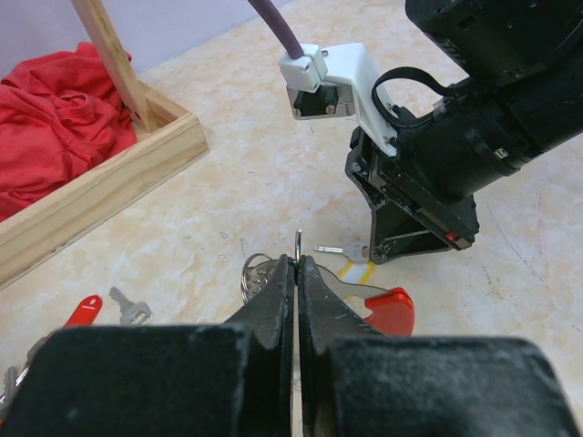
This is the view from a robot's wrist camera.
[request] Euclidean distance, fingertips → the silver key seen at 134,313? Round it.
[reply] 22 cm.
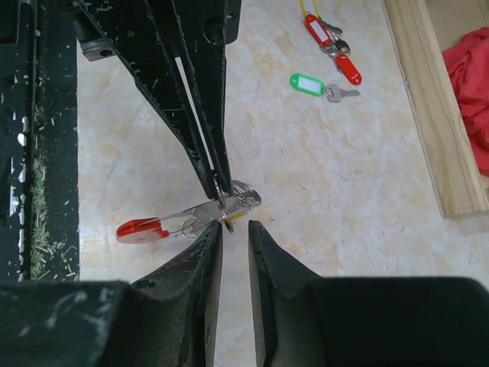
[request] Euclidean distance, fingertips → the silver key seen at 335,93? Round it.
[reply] 30 cm.
